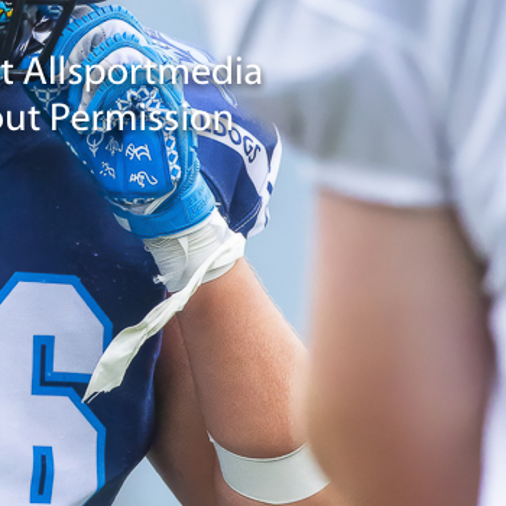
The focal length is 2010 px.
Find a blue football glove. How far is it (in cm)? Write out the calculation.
Pixel: (138, 162)
Edge pixels: (97, 9), (175, 312)
Size in pixels = √((175 - 97)² + (312 - 9)²) = 313 px
Physical size ≈ 21.7 cm
Depth = focal length × physical size / size in pixels = 2010 × 21.7 / 313 = 139.4 cm
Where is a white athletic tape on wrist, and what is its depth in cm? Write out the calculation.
Pixel: (201, 269)
Edge pixels: (84, 401), (226, 223)
Size in pixels = √((226 - 84)² + (401 - 223)²) = 228 px
Physical size ≈ 15.7 cm
Depth = focal length × physical size / size in pixels = 2010 × 15.7 / 228 = 138.4 cm
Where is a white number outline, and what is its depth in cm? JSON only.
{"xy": [36, 391], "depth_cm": 141.3}
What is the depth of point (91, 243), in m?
1.44
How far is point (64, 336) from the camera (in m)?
1.42
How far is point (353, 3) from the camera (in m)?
0.89
